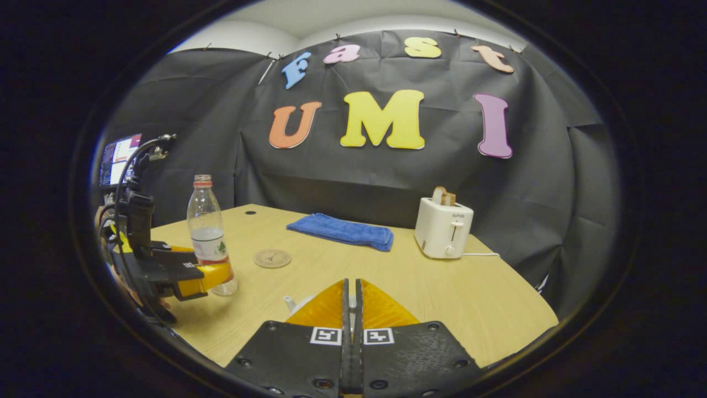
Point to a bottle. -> column 206, row 237
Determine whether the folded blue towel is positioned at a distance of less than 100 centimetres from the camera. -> Yep
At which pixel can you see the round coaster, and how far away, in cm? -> column 273, row 258, 37.7 centimetres
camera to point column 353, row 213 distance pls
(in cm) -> Looks like 75.4 centimetres.
